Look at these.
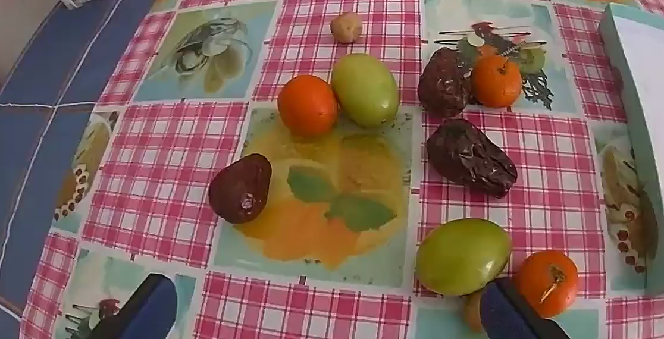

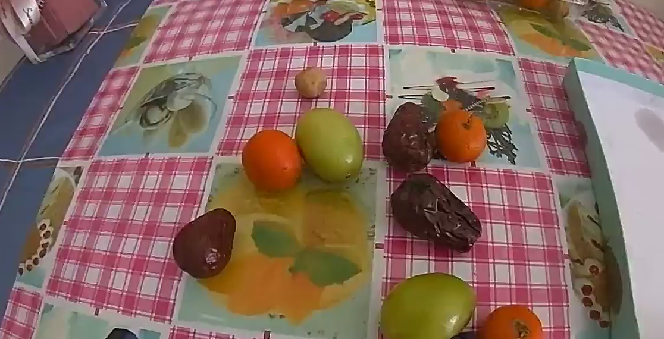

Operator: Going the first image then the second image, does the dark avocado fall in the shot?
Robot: yes
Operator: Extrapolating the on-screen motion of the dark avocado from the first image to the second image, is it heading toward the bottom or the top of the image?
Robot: the bottom
